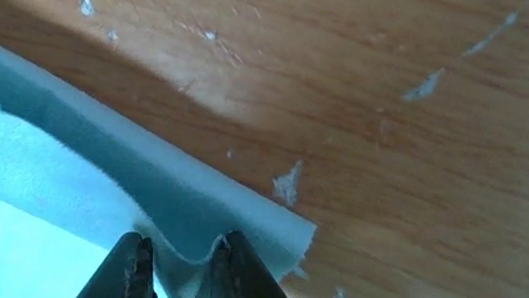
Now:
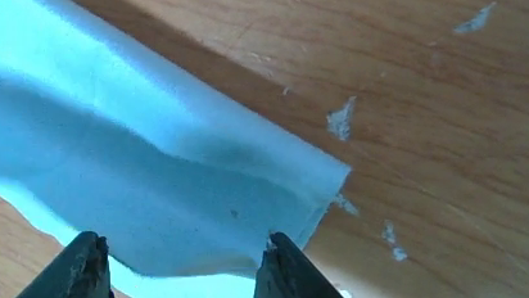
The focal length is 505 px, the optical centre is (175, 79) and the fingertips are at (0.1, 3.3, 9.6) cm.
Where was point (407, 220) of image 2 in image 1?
[357, 285]
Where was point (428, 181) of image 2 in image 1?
[377, 247]
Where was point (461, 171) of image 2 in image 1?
[411, 238]
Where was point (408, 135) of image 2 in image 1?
[357, 201]
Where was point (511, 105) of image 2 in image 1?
[461, 174]
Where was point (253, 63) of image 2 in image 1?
[194, 125]
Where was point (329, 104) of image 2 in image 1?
[275, 168]
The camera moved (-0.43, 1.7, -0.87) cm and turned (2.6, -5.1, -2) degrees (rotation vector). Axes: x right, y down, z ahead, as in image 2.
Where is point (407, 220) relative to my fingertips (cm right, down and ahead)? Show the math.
Match in image 1: (357, 285)
Lens distortion: small
Without the rotation = (357, 285) rotated by (-2.6, 5.1, 2) degrees = (406, 328)
Shift in y = 328 - 220 = 108 px
Pixels from centre = 328 - 79 = 249 px
Depth = (focal length · move down - pixels from centre · move ahead) / shift = (505 · 1.7 - 249 · (-0.87)) / 108 = (858.5 - (-216.63)) / 108 = 1075.13 / 108 = 10.0 cm
Right of the camera = (x - centre x) · depth / focal length = (407 - 175) · 10.0 / 505 = 4.6 cm
Down from the camera = (y - centre y) · depth / focal length = (220 - 79) · 10.0 / 505 = 2.8 cm
Offset = (right, down, depth) - fingertips = (4.6, 2.8, 10.0) - (0.1, 3.3, 9.6) = (4.5, -0.5, 0.4) cm
Between the fingers? maybe
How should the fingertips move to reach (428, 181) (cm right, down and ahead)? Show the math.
Match in image 1: (377, 247)
Lens distortion: small
Without the rotation = (377, 247) rotated by (-2.6, 5.1, 2) degrees = (428, 289)
Shift in y = 289 - 181 = 108 px
Pixels from centre = 289 - 79 = 210 px
Depth = (focal length · move down - pixels from centre · move ahead) / shift = (505 · 1.7 - 210 · (-0.87)) / 108 = (858.5 - (-182.7)) / 108 = 1041.2 / 108 = 9.6 cm
Right of the camera = (x - centre x) · depth / focal length = (428 - 175) · 9.6 / 505 = 4.8 cm
Down from the camera = (y - centre y) · depth / focal length = (181 - 79) · 9.6 / 505 = 1.9 cm
Offset = (right, down, depth) - fingertips = (4.8, 1.9, 9.6) - (0.1, 3.3, 9.6) = (4.7, -1.4, 0.0) cm
Between the fingers? maybe
